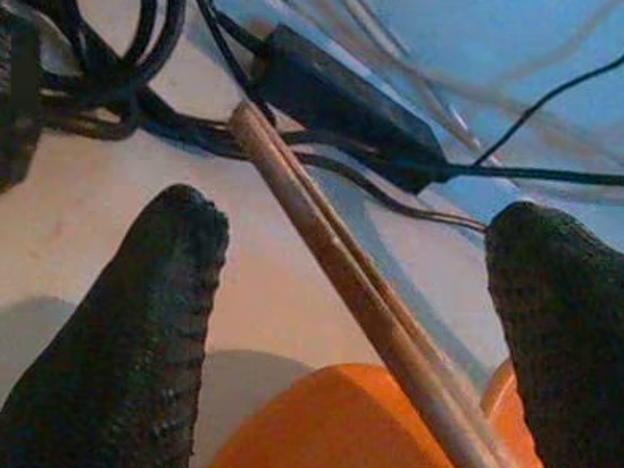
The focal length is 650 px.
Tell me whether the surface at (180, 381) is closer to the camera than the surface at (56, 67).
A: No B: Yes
B
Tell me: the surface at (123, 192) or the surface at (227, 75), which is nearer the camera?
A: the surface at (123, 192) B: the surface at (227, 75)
A
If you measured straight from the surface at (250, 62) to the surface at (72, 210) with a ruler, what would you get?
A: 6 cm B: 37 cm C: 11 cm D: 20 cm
D
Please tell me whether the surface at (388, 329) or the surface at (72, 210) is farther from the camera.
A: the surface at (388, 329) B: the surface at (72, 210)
B
